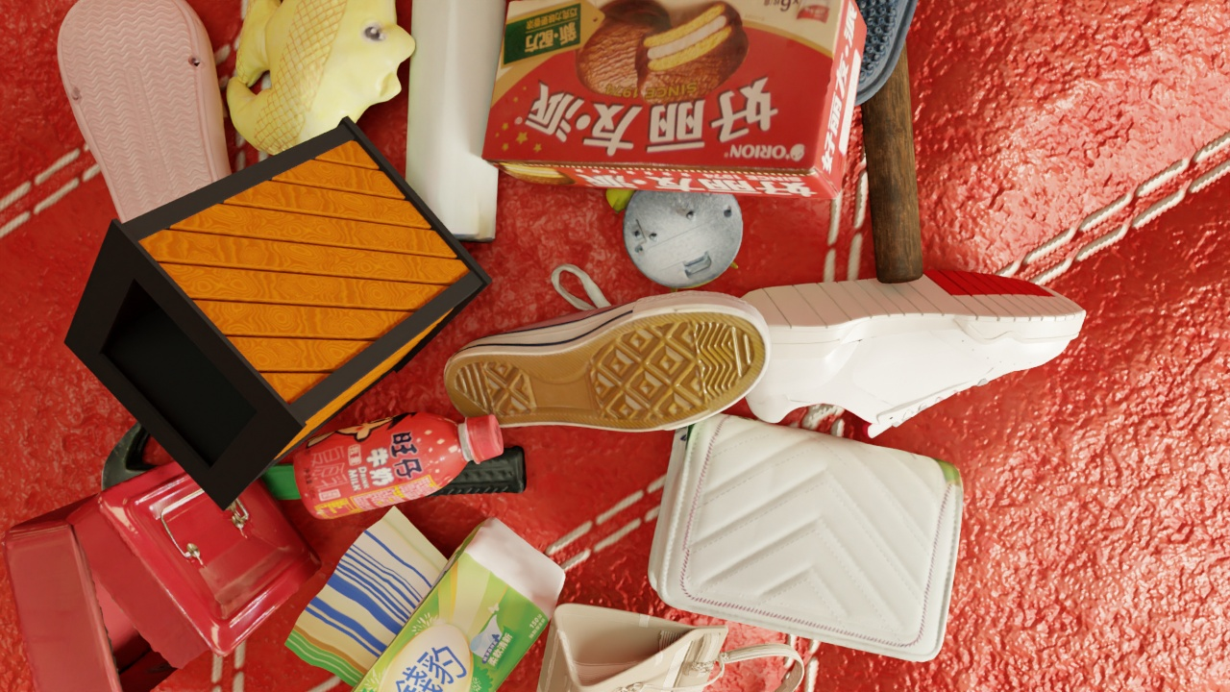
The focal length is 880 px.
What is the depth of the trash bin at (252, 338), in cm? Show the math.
Edges: (122, 406), (395, 170)
True size across the line of sight ≈ 22.7 cm
Size in pixels = √((395 - 122)² + (406 - 170)²) = 361 px
Depth = focal length · true size / size in pixels = 880 · 22.7 / 361 = 55.3 cm
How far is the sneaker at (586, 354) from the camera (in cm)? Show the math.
Edges: (446, 393), (770, 347)
True size across the line of sight ≈ 23.0 cm
Size in pixels = √((770 - 446)² + (393 - 347)²) = 327 px
Depth = focal length · true size / size in pixels = 880 · 23.0 / 327 = 61.9 cm
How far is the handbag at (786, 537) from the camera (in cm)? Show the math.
Edges: (661, 503), (954, 566)
True size across the line of sight ≈ 21.4 cm
Size in pixels = √((954 - 661)² + (566 - 503)²) = 300 px
Depth = focal length · true size / size in pixels = 880 · 21.4 / 300 = 62.8 cm
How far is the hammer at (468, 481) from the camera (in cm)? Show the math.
Edges: (108, 455), (526, 479)
True size across the line of sight ≈ 31.6 cm
Size in pixels = √((526 - 108)² + (479 - 455)²) = 419 px
Depth = focal length · true size / size in pixels = 880 · 31.6 / 419 = 66.4 cm
